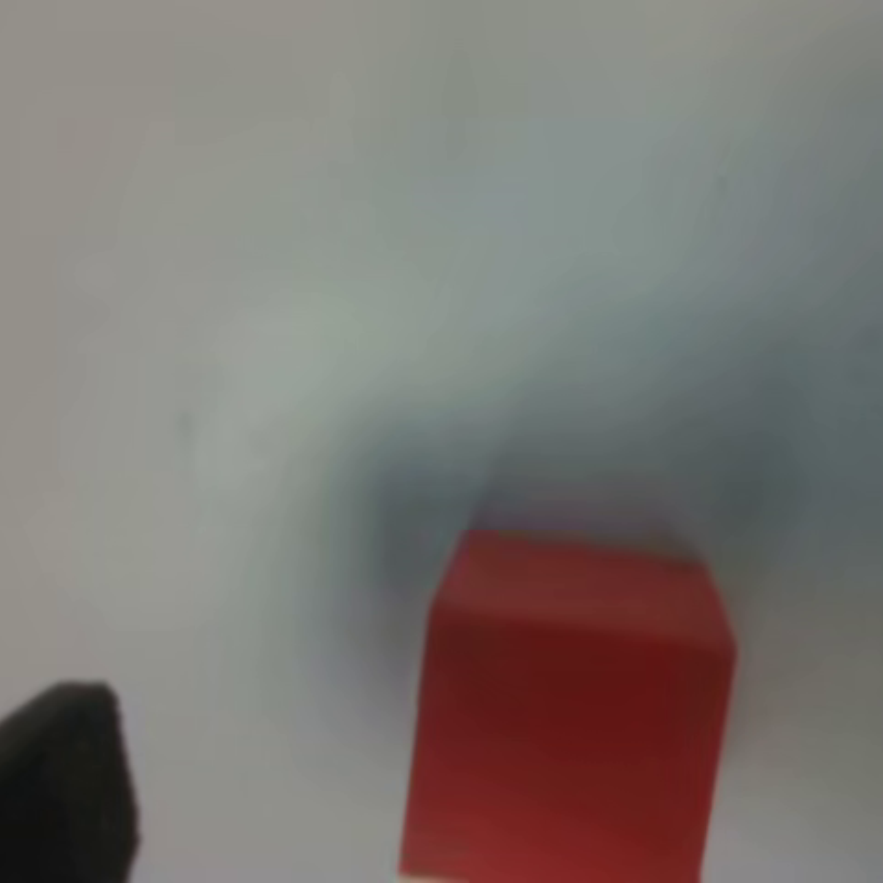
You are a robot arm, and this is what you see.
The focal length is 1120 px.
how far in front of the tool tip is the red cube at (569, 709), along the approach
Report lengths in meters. 0.021 meters.
